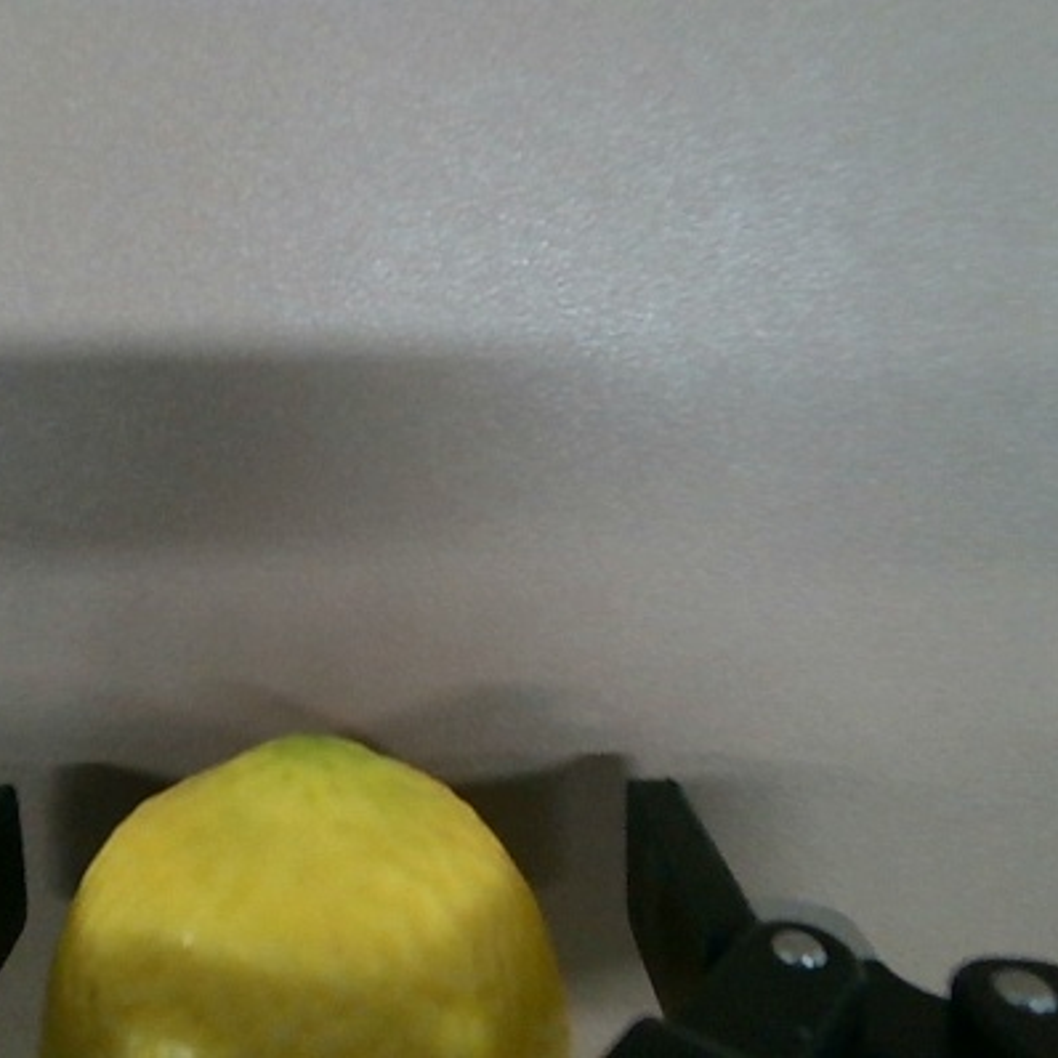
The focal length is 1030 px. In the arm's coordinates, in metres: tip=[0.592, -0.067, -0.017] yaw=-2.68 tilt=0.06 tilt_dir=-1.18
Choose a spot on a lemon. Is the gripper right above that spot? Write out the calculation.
Lemon: pixel (309, 899)
Spot straight below the gripper: (326, 798)
Error right in the image: about 0.001 m
Error up in the image: about 0.009 m (as if seen from straight overhead; perspective puts the point's pixel below the landing spot)
Image right, in the arm's axes = (cos(yaw), sin(yaw)) = (cos(-2.68), sin(-2.68)) = (-0.895, -0.445)
Image up, in the arm's axes = (-sin(yaw), cos(yaw)) = (0.445, -0.895)
Move = error right * image right + error up * image up = 0.001 * (-0.895, -0.445) + 0.009 * (0.445, -0.895) = (0.003, -0.008) m
New position = tip + move = (0.592, -0.067) + (0.003, -0.008) = (0.595, -0.075) m
Length of the move = sqrt(0.003^2 + (-0.008)^2) = 0.009 m
Lined up (within 0.02 m)? 0.009 < 0.02, so yes
